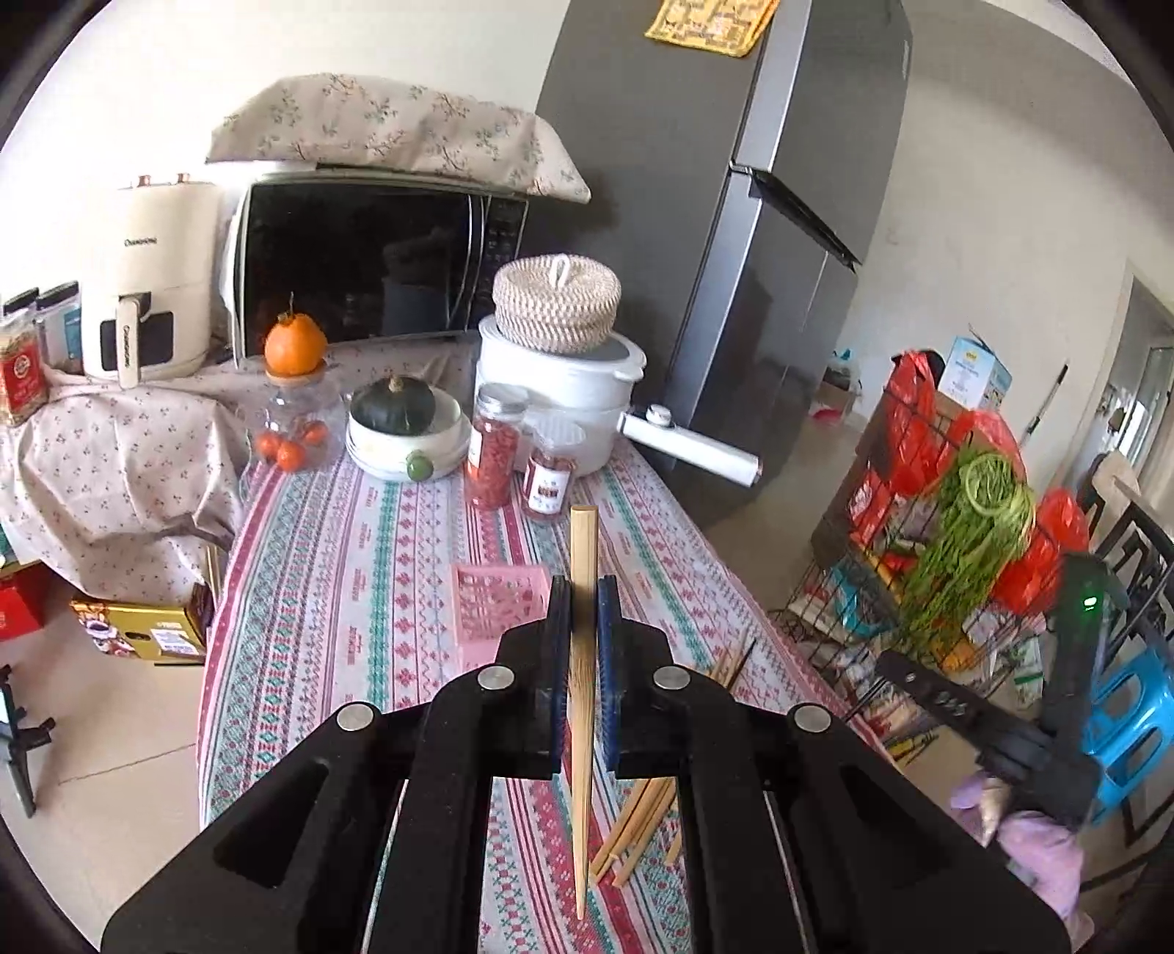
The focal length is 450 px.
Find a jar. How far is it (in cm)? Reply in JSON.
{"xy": [499, 412], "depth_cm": 49.0}
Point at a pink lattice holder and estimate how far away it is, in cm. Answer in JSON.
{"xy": [503, 597], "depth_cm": 32.4}
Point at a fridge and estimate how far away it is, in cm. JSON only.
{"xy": [735, 180], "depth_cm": 57.4}
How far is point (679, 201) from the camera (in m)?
0.65
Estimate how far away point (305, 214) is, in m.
0.42
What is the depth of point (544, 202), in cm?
85.5
